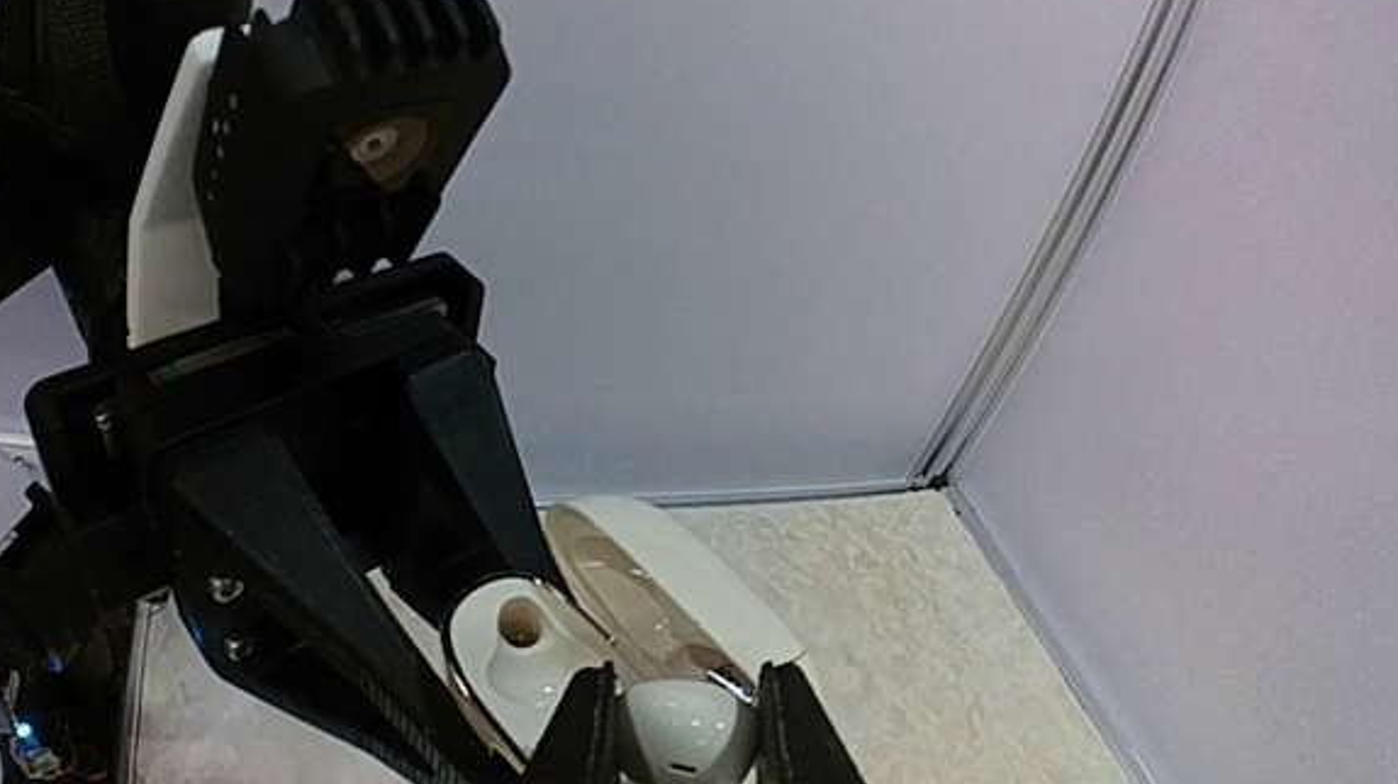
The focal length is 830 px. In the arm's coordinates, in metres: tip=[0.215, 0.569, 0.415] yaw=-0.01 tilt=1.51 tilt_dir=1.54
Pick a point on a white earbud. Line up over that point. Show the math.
White earbud: pixel (685, 734)
Going straight down, the gripper lands at: (685, 702)
Offset right in the picture ≈ -0.001 m
Offset up in the picture ≈ -0.008 m
Picture right, in the arm's axes = (cos(yaw), sin(yaw)) = (cos(-0.01), sin(-0.01)) = (1.000, -0.010)
Picture up, in the arm's axes = (-sin(yaw), cos(yaw)) = (0.010, 1.000)
Move = offset right × picture right + offset up × picture up = -0.001 × (1.000, -0.010) + (-0.008) × (0.010, 1.000) = (-0.001, -0.008) m
New position = tip + move = (0.215, 0.569) + (-0.001, -0.008) = (0.214, 0.561) m
Distance to move = √((-0.001)² + (-0.008)²) = 0.008 m
Lined up before the move (within 0.02 m)? 0.008 < 0.02, so yes
